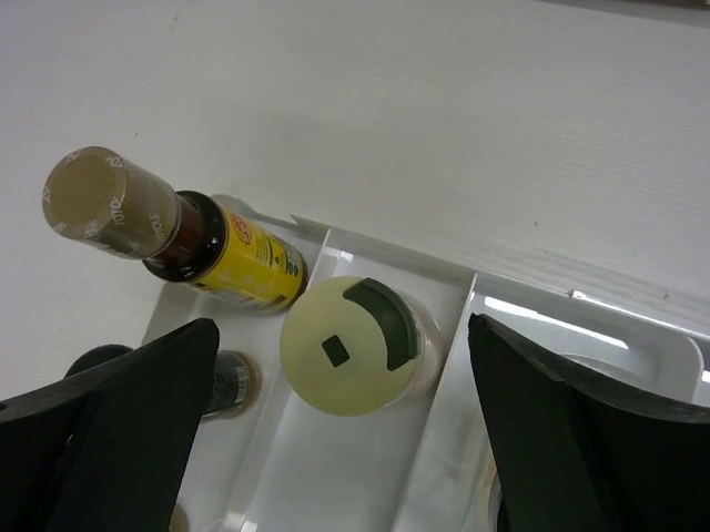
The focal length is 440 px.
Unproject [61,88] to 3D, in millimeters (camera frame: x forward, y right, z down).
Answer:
(332, -227, -139)

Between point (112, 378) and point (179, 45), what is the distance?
0.307 m

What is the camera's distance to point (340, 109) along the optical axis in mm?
287

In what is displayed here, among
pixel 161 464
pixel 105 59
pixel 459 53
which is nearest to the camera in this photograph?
pixel 161 464

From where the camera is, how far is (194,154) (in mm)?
300

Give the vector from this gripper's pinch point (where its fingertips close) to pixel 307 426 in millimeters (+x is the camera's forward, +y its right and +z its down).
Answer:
(98, -23, 70)

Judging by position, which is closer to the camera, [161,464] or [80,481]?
[80,481]

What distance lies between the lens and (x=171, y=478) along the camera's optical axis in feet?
0.370

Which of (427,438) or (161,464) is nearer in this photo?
(161,464)

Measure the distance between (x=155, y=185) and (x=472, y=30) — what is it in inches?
9.45

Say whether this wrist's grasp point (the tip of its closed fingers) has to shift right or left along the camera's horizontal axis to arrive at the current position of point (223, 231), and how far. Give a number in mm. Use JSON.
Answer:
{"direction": "left", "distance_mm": 45}

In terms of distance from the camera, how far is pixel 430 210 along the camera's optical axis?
0.263 metres

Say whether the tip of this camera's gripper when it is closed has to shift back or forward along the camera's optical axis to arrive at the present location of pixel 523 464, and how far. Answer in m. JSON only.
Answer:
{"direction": "back", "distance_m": 0.048}

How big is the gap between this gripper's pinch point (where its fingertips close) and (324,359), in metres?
0.013

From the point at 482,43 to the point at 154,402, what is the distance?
0.280 meters

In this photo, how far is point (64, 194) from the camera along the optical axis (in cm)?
12.3

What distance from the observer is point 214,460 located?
10.02 inches

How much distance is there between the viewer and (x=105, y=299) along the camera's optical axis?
290mm

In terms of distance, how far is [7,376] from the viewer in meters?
0.292

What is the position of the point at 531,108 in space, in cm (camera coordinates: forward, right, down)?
(26.5, 10.6, -9.8)

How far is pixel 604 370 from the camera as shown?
22.5cm

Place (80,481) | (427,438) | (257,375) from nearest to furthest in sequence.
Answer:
(80,481) → (427,438) → (257,375)

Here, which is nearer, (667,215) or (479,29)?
(667,215)

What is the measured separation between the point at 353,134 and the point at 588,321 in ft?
0.579

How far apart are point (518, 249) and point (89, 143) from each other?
307mm

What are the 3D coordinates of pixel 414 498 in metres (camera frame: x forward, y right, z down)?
(0.230, 0.030, 0.121)

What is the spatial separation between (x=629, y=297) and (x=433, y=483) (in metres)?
0.145
